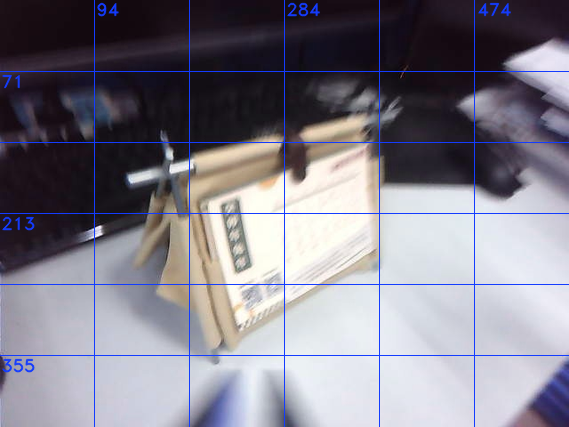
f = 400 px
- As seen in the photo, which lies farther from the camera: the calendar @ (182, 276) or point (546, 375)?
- Point (546, 375)
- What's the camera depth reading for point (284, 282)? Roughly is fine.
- 337 millimetres
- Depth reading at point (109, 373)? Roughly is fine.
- 300 millimetres
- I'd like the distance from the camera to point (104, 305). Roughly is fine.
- 340 millimetres
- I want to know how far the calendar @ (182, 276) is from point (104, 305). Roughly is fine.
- 90 millimetres
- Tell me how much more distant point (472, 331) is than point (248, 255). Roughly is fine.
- 76 millimetres
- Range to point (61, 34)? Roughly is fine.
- 333 millimetres
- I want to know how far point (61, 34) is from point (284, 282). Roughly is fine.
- 276 millimetres
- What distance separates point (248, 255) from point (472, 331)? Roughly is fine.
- 231 millimetres
